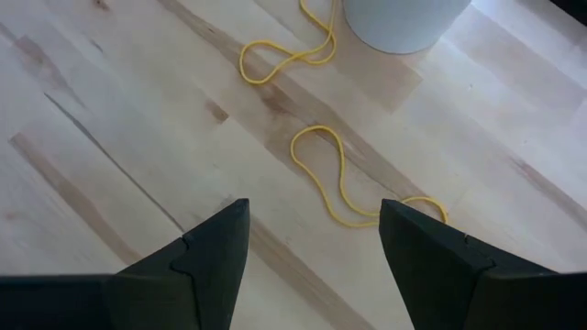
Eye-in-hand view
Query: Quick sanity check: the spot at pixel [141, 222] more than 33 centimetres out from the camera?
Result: nope
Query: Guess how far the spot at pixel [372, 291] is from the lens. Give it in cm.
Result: around 21.3 centimetres
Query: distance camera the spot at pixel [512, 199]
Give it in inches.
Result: around 9.0 inches
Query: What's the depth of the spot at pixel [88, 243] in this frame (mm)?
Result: around 215 millimetres
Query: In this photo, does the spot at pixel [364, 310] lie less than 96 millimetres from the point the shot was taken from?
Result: nope
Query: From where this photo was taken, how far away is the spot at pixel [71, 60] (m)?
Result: around 0.243 metres
